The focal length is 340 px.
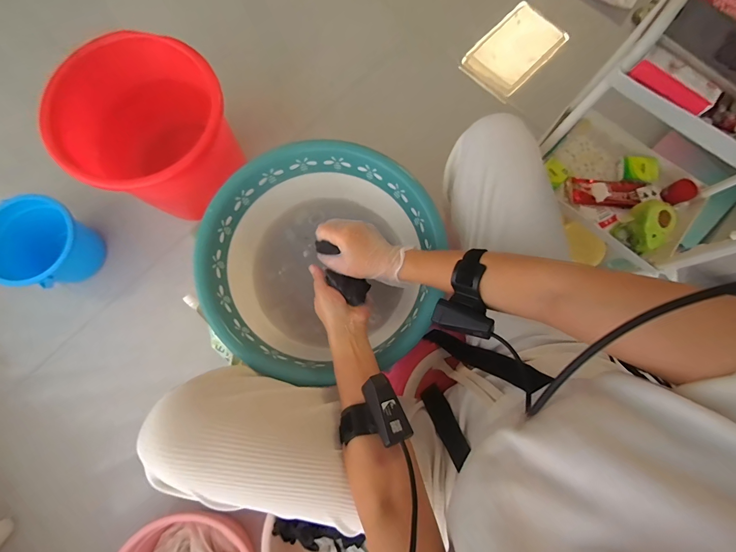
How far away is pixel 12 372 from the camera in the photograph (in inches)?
34.38

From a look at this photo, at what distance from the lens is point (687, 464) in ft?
0.615

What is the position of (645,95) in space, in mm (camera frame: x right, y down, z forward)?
(322, -210, 397)

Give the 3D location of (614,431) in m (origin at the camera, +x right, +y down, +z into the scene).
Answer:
(0.165, 0.104, 0.229)

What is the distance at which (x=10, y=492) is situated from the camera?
811mm

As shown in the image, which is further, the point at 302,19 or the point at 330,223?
the point at 302,19

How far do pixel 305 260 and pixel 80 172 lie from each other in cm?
45.9

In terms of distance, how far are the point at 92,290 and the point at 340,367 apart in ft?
2.872

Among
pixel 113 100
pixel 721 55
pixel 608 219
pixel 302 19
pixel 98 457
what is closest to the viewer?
pixel 721 55

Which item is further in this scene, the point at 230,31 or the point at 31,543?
the point at 230,31

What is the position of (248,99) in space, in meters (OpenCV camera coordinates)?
(-0.591, -0.876, 1.696)

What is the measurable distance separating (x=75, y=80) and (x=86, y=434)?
0.851 meters

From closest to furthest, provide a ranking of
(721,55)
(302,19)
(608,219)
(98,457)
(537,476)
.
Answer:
(537,476)
(721,55)
(608,219)
(98,457)
(302,19)

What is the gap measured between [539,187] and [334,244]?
293 mm

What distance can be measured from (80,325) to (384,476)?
0.967 m

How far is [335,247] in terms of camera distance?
18.96 inches

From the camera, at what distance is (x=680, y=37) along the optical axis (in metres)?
0.360

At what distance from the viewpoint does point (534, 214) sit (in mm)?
459

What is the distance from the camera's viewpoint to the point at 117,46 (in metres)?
0.693

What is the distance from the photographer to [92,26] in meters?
1.489

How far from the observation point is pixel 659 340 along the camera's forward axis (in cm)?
22.9

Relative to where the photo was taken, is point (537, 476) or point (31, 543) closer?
point (537, 476)

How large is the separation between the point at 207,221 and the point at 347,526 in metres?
0.447
